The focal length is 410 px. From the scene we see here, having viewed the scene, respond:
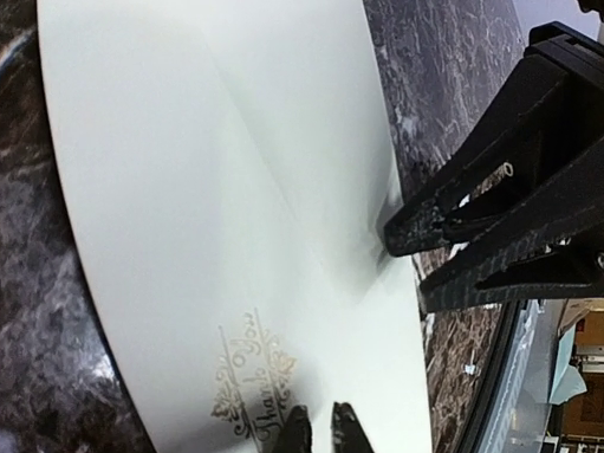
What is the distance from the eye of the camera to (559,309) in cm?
57.6

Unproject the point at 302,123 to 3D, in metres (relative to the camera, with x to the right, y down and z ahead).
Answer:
(0.000, -0.026, 0.102)

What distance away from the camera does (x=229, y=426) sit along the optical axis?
0.08 meters

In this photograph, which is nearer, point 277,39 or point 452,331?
point 277,39

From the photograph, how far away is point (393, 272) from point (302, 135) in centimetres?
6.1

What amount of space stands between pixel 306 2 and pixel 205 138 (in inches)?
2.25

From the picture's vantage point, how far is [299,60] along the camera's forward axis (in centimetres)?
10.2

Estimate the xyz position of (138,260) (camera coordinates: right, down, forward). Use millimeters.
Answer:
(-29, 6, 68)

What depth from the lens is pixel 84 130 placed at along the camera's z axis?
0.199 ft

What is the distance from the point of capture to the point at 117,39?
0.210 ft

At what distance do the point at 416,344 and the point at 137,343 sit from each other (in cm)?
11.5

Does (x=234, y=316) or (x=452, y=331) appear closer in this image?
(x=234, y=316)

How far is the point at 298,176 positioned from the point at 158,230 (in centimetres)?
4.1

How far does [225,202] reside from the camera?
0.273 ft

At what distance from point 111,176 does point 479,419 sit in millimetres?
261

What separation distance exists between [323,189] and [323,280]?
0.02 metres

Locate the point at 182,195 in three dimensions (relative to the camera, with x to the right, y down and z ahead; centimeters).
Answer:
(-2.3, -0.6, 7.6)

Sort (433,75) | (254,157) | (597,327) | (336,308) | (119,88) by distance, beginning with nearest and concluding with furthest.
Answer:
(119,88)
(254,157)
(336,308)
(433,75)
(597,327)

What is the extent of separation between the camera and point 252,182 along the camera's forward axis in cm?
8.9

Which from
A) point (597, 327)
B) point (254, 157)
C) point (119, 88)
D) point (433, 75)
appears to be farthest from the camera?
point (597, 327)

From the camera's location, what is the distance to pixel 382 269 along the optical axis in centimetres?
13.2

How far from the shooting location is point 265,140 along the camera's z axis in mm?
92

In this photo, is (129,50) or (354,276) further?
(354,276)
